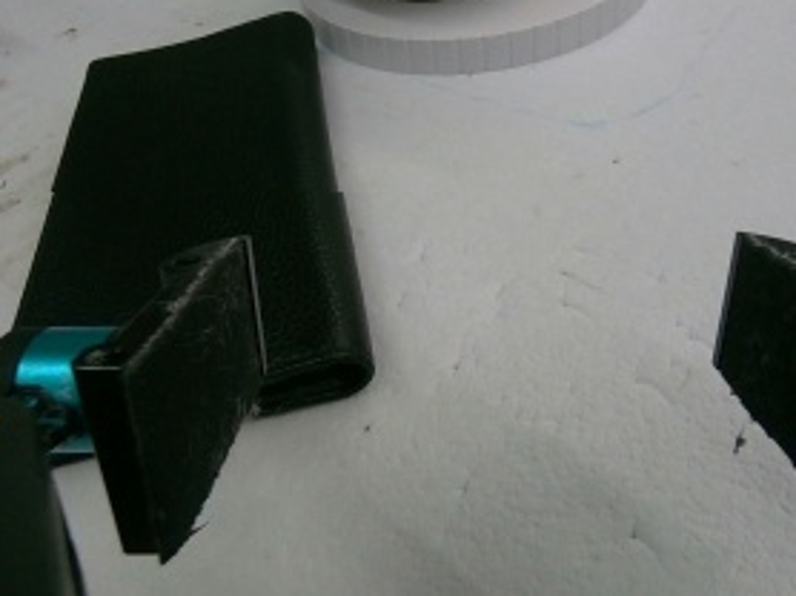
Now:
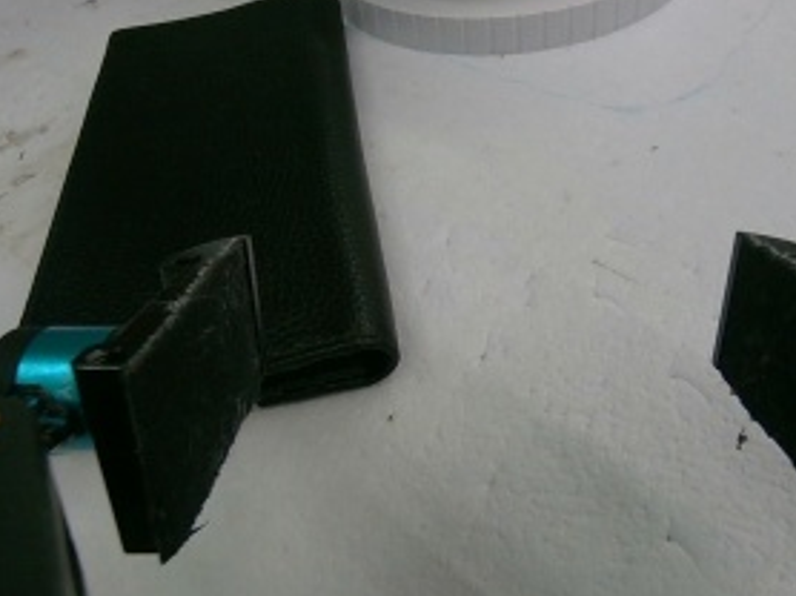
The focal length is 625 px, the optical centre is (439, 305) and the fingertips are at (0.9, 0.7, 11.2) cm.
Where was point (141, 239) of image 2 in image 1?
[124, 260]
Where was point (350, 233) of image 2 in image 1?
[325, 251]
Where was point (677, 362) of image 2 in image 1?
[641, 367]
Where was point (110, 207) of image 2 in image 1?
[92, 231]
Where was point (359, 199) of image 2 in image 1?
[334, 217]
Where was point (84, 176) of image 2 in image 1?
[67, 200]
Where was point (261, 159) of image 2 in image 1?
[238, 181]
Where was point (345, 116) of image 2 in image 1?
[317, 137]
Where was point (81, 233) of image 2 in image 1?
[65, 257]
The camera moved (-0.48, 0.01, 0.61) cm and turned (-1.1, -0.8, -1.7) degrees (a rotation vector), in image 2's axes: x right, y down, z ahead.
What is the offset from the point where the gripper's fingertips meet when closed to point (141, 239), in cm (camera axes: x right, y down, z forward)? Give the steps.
Same point in image 1: (124, 260)
Lens distortion: small
With the camera's turn undone = (124, 260) rotated by (1.1, 0.8, 1.7) degrees = (136, 239)
Disparity in x = 136 − 141 = -5 px, too small to triangulate
Depth ≈ 17.0 cm
Right of the camera = (x − centre x) × depth ÷ focal length = (141 − 439) × 17.0 ÷ 625 = -8.1 cm
Down from the camera = (y − centre y) × depth ÷ focal length = (239 − 305) × 17.0 ÷ 625 = -1.8 cm
From the fingertips = (right, down, depth) − fingertips = (-8.1, -1.8, 17.0) − (0.9, 0.7, 11.2) = (-9.0, -2.5, 5.8) cm
Is that point where the fingertips would close? no
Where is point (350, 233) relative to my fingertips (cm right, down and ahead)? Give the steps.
Same point in image 1: (325, 251)
Lens distortion: small
With the camera's turn undone = (325, 251) rotated by (1.1, 0.8, 1.7) degrees = (336, 236)
Disparity in x = 336 − 350 = -14 px
Pixels from centre = 336 − 439 = -103 px
Depth = (focal length × move right − pixels from centre × move ahead) ÷ disparity = (625 × (-0.48) − (-103) × 0.61) ÷ (-14) = (-300 − (-62.83)) ÷ (-14) = -237.17 ÷ (-14) = 16.9 cm
Right of the camera = (x − centre x) × depth ÷ focal length = (350 − 439) × 16.9 ÷ 625 = -2.4 cm
Down from the camera = (y − centre y) × depth ÷ focal length = (233 − 305) × 16.9 ÷ 625 = -1.9 cm
From the fingertips = (right, down, depth) − fingertips = (-2.4, -1.9, 16.9) − (0.9, 0.7, 11.2) = (-3.3, -2.6, 5.7) cm
Is that point where the fingertips would close? no
